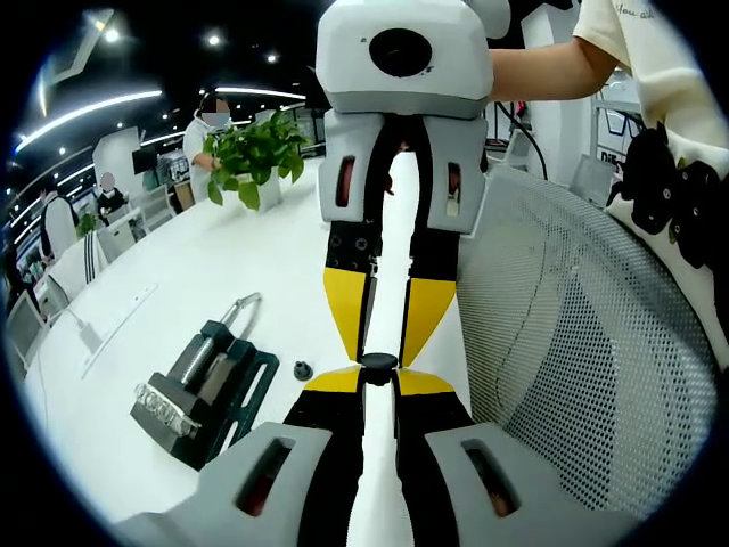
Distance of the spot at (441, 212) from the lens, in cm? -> 10.1 cm.
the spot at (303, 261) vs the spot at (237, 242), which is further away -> The spot at (237, 242).
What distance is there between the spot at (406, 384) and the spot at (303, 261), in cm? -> 32.8 cm.
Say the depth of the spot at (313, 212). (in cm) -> 60.2 cm.
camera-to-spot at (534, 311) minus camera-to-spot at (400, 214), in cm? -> -34.2 cm.
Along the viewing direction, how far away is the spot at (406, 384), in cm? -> 9.1 cm.
